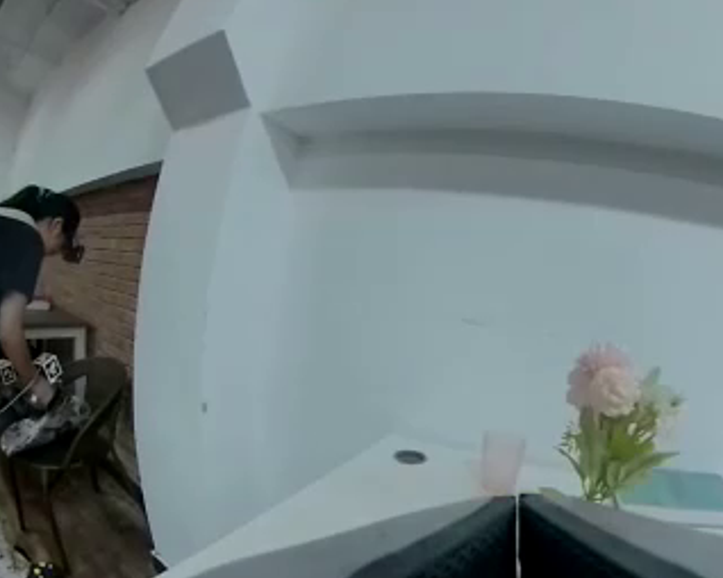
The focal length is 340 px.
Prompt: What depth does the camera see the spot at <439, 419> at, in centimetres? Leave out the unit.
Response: 72

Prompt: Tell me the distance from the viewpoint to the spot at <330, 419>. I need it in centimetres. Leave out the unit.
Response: 88

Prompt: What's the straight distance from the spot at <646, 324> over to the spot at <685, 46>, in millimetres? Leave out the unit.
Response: 564

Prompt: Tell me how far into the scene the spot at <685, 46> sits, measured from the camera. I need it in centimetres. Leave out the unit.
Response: 37

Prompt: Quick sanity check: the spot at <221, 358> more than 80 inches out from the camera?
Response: No

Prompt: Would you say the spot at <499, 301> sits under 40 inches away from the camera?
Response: Yes

